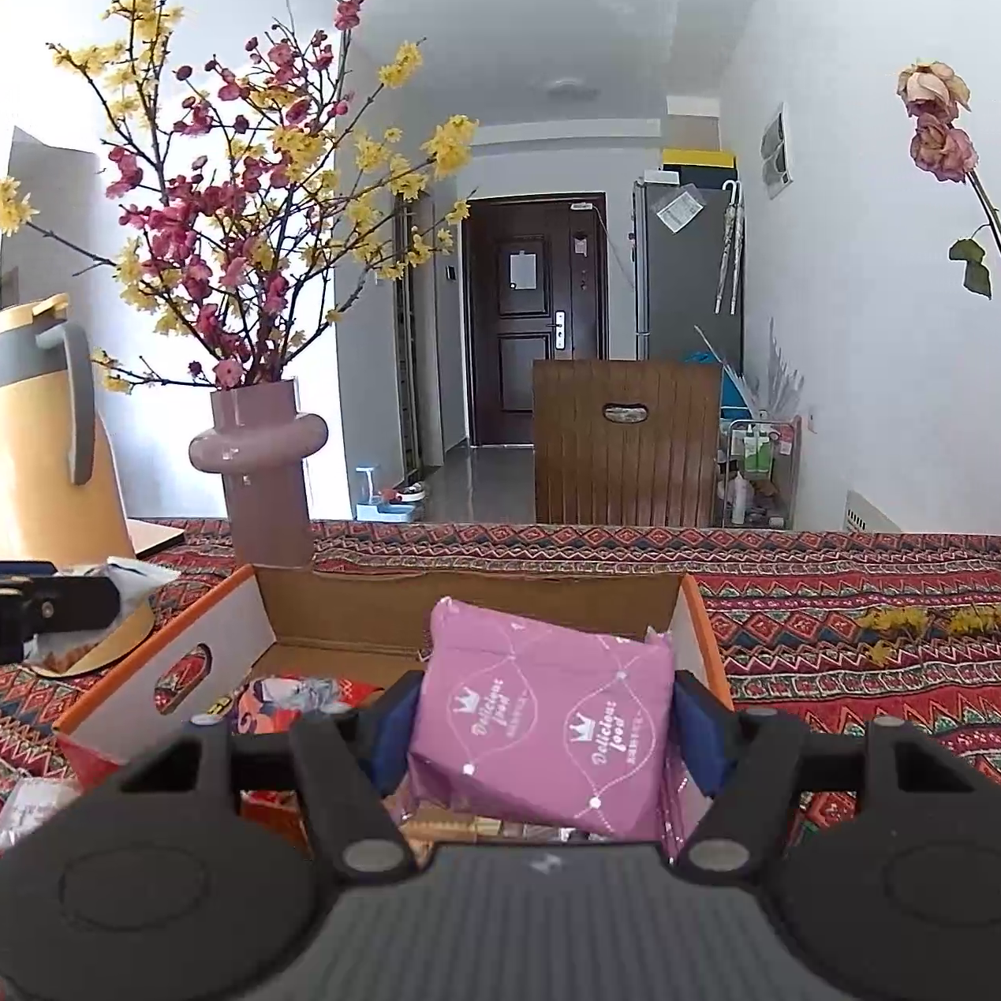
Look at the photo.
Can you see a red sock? nope
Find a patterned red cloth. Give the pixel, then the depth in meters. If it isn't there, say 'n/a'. (903, 686), 0.355m
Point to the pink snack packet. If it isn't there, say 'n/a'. (548, 718)
